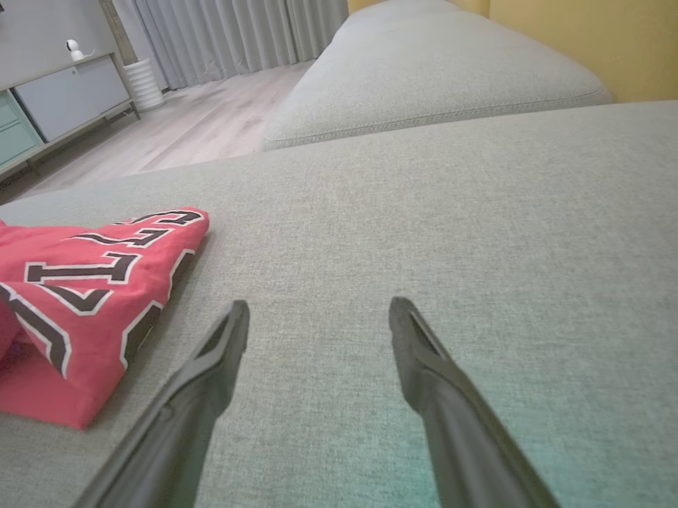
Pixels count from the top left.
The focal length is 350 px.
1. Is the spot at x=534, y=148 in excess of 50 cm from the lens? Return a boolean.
false
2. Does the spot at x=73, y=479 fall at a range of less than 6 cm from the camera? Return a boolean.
false
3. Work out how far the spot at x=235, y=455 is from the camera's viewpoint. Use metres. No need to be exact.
approximately 0.13 m
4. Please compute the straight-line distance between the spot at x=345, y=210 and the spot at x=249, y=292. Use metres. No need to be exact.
approximately 0.09 m
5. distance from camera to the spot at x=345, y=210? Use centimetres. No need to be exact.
approximately 24 cm
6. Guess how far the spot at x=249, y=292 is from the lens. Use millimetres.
approximately 194 mm
